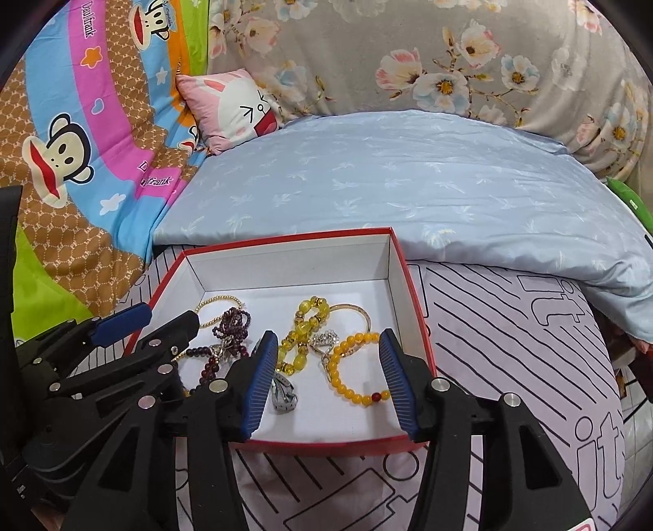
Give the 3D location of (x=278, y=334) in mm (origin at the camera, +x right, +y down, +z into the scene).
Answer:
(-47, 56, 233)

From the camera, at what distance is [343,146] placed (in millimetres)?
563

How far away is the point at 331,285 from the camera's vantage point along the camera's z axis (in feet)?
0.897

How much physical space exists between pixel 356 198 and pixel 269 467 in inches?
13.11

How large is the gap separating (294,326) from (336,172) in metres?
0.306

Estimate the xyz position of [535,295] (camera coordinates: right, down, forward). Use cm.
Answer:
(23.7, 2.4, 21.6)

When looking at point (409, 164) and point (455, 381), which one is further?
point (409, 164)

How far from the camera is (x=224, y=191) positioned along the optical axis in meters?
0.434

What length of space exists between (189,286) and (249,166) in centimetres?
37.9

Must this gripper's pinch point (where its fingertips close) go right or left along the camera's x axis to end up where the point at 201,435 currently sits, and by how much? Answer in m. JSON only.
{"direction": "left", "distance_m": 0.036}

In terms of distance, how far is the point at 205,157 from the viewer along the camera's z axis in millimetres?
675

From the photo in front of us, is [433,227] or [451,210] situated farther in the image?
[451,210]

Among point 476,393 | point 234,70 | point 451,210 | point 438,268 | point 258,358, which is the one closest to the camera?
point 258,358

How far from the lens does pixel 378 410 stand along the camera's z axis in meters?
0.168

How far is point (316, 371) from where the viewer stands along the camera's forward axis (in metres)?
0.201

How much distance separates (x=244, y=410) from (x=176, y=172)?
23.41 inches

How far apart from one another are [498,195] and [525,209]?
0.056 m

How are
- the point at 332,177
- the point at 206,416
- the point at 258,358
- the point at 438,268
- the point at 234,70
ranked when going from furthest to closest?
the point at 234,70 > the point at 332,177 > the point at 438,268 > the point at 258,358 > the point at 206,416

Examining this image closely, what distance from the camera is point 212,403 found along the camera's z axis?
6.6 centimetres

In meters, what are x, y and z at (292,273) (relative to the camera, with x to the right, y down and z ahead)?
(-0.038, -0.002, 0.267)

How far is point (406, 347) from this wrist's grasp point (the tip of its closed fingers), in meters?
0.090

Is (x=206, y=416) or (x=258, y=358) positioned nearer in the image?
(x=206, y=416)

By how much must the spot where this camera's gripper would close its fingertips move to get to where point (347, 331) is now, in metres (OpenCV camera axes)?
(0.017, 0.015, 0.098)

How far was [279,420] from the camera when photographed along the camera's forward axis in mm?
170

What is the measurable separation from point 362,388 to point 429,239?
0.568 ft

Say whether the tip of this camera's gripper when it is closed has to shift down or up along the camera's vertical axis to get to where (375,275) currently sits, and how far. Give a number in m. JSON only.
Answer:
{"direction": "up", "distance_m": 0.036}

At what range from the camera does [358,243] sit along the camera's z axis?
0.242 m
